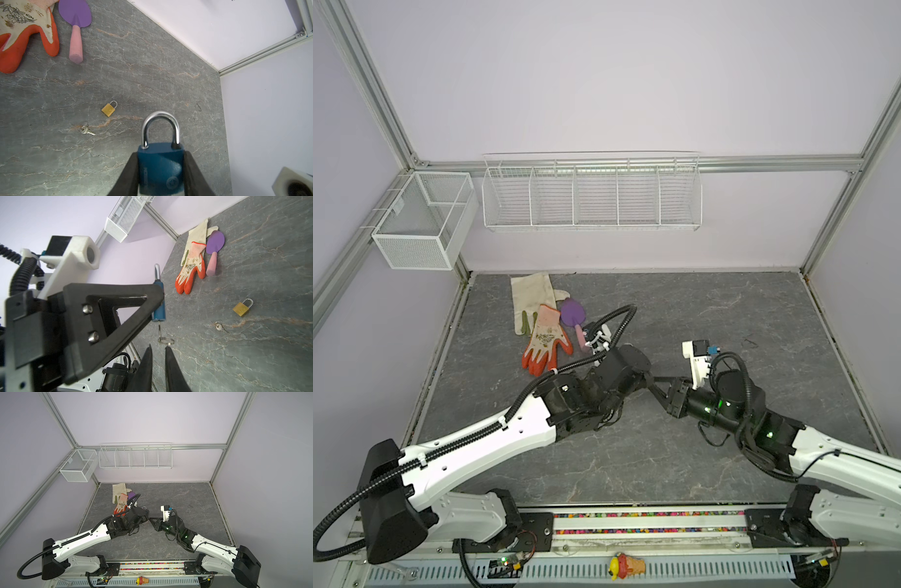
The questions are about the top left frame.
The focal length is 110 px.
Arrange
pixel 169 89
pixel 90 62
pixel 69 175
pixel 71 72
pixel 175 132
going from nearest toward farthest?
pixel 175 132 < pixel 69 175 < pixel 71 72 < pixel 90 62 < pixel 169 89

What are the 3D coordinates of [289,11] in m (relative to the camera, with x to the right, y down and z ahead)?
(0.524, -0.319, 0.440)

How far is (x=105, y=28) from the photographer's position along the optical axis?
0.35 metres

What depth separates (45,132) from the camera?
0.22m

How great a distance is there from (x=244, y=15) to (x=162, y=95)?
1.572 ft

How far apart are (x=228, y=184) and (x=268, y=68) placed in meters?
0.58

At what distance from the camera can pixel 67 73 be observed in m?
0.26

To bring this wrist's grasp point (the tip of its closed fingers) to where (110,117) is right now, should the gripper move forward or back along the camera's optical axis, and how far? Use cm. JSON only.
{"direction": "forward", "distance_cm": 19.7}

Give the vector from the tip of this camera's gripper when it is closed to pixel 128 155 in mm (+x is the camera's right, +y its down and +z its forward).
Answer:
(-79, 96, 197)

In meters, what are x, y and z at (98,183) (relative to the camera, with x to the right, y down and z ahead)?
(-0.133, 0.180, 0.243)

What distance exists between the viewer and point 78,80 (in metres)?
0.27

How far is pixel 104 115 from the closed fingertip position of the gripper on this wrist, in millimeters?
235

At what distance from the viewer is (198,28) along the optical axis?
1.757 feet

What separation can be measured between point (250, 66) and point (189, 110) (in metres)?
0.49

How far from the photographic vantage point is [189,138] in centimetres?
43.3

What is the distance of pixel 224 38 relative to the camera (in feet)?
1.88

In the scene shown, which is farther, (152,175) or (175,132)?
(175,132)

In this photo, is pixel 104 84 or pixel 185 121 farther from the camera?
pixel 185 121

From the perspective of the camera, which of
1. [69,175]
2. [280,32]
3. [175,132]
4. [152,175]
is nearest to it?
[152,175]

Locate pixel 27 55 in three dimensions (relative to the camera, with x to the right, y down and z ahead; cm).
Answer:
(-27.5, -8.1, 23.1)

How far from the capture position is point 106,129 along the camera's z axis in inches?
10.97

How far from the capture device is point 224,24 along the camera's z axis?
1.679 ft

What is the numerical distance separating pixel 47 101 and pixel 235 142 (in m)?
0.75

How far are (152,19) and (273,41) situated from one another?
0.62 m

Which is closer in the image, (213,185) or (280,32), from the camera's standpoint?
(213,185)

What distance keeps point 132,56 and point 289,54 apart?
736 millimetres

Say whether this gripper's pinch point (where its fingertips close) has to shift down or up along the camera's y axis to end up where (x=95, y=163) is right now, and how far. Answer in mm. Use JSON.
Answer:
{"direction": "down", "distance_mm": 91}
